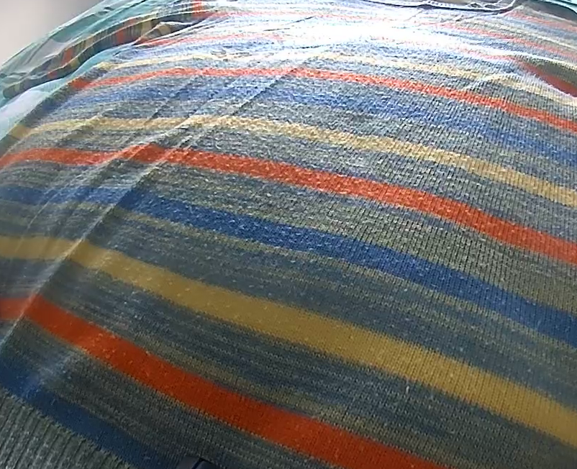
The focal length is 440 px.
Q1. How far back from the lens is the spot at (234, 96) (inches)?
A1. Close to 7.5 in.

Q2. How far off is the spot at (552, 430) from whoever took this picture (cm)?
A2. I'd estimate 7.5 cm.

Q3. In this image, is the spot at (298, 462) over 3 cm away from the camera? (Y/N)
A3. Y

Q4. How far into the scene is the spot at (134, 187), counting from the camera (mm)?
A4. Around 151 mm.

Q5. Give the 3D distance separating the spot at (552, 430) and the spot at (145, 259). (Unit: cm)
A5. I get 11.6 cm.

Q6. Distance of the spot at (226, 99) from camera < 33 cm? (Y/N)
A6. Y

